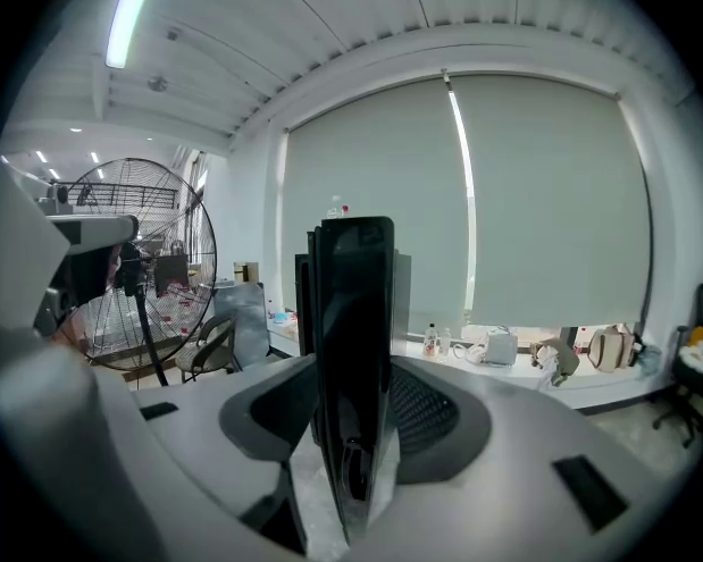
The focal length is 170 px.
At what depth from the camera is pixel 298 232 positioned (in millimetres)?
1653

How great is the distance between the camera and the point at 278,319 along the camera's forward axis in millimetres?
1716

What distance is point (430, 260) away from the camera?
3.546 feet

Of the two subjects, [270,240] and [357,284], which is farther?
[270,240]

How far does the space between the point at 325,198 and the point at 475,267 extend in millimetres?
1312

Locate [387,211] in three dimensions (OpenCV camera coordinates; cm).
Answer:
(26.5, -50.6, 118.3)

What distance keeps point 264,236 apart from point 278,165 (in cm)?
84.1

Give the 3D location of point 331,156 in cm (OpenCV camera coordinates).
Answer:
(-19.3, -114.6, 135.9)

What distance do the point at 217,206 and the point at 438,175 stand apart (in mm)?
3046

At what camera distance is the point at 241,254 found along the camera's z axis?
186.2cm

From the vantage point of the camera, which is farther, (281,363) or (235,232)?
(235,232)

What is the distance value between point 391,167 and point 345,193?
42.3 cm

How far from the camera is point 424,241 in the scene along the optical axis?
108.7 centimetres

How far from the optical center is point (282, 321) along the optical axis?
5.523ft

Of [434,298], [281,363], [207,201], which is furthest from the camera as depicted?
[207,201]

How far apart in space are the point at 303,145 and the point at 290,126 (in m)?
0.41

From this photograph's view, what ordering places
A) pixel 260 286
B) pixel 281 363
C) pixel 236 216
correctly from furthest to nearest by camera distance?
pixel 236 216 → pixel 260 286 → pixel 281 363

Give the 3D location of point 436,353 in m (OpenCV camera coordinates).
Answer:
(0.563, 0.487, 1.026)

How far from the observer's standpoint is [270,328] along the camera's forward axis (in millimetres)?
1698

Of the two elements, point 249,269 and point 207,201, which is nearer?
point 249,269

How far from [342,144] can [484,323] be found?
1.81 metres

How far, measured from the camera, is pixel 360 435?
0.317ft

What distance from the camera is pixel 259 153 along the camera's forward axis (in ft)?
5.12
